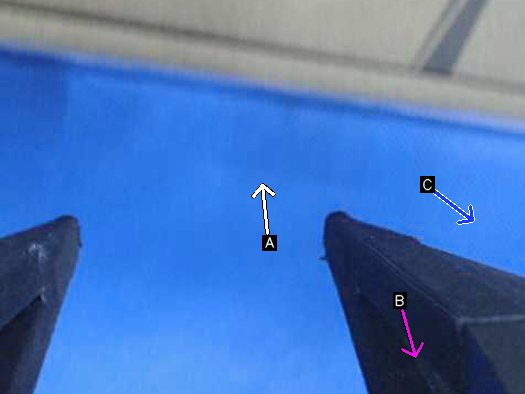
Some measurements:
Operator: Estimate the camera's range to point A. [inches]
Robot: 8.1 inches
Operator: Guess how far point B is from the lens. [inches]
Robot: 5.2 inches
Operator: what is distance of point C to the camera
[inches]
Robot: 8.3 inches
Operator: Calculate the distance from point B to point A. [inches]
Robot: 3.3 inches
